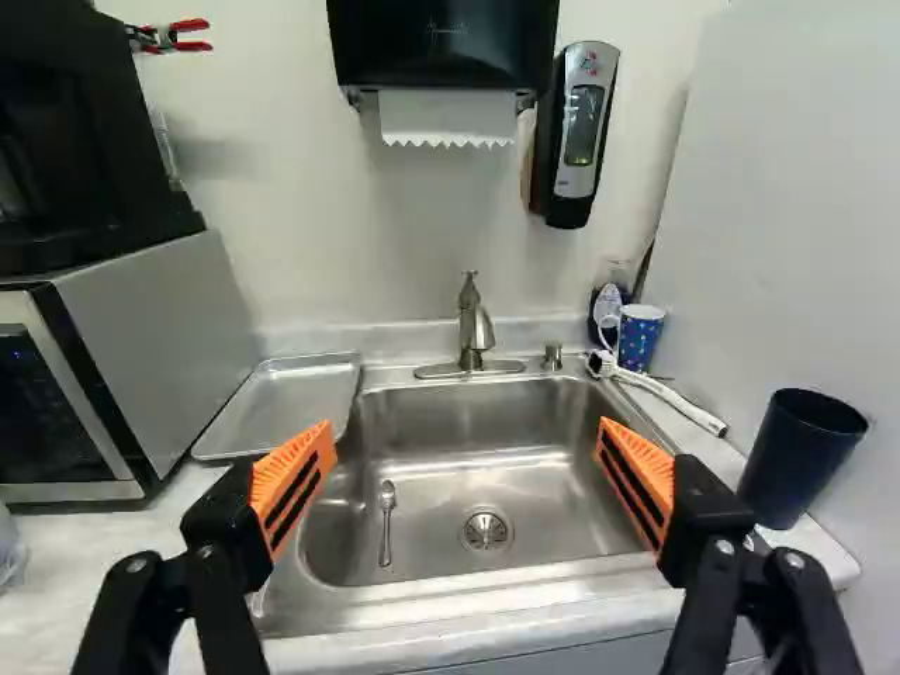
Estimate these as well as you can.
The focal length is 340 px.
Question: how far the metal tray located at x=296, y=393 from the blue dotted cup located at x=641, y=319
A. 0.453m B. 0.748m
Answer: B.

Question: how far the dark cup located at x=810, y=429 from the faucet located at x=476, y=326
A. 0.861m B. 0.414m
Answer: B.

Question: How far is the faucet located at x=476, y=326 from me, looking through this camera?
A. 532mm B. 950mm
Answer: A.

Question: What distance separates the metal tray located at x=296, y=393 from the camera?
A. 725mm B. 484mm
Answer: A.

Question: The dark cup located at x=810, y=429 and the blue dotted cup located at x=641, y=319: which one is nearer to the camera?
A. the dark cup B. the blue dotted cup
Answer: A.

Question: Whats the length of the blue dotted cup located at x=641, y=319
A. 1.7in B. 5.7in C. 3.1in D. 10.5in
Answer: B.

